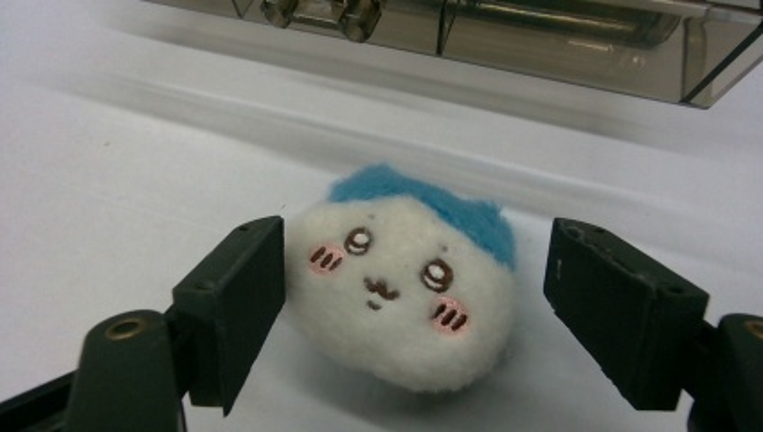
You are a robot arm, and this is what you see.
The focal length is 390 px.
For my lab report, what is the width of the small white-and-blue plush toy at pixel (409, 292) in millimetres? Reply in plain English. A grasp on the small white-and-blue plush toy at pixel (409, 292) requires a jaw opening of about 57 millimetres.
